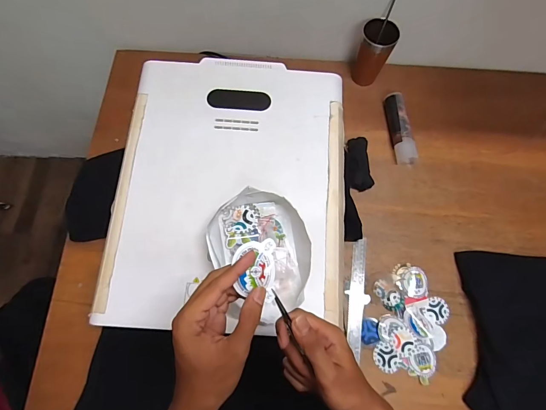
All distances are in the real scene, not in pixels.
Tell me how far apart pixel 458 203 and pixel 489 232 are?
9.5 cm

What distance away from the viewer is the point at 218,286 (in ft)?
1.03

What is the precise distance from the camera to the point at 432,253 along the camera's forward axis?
2.408 feet

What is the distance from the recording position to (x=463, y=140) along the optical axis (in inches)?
32.79

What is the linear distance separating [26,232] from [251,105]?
1.50 m

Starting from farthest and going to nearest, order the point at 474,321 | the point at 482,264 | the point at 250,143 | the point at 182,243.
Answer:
the point at 482,264, the point at 474,321, the point at 250,143, the point at 182,243

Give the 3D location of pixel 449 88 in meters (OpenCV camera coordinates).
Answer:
(0.458, -0.301, 0.853)

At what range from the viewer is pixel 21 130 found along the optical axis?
5.581ft

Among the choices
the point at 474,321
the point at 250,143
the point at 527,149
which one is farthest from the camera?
the point at 527,149

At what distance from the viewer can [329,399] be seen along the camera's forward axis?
1.063ft

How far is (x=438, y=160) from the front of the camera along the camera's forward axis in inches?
31.50

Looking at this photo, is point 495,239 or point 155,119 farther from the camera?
point 495,239

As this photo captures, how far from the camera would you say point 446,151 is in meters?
0.81

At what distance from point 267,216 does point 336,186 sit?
0.14 metres

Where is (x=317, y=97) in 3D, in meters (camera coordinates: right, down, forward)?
(0.086, -0.209, 0.641)

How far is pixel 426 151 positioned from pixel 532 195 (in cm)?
27.3

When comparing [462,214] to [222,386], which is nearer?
[222,386]

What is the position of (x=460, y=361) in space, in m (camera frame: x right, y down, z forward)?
(0.377, 0.315, 0.662)

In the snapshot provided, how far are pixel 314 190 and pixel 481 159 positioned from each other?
508mm

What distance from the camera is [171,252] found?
55.1cm

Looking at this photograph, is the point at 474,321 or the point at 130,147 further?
the point at 474,321

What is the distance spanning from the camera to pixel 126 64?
88.5 cm

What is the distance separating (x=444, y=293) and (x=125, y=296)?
638 mm
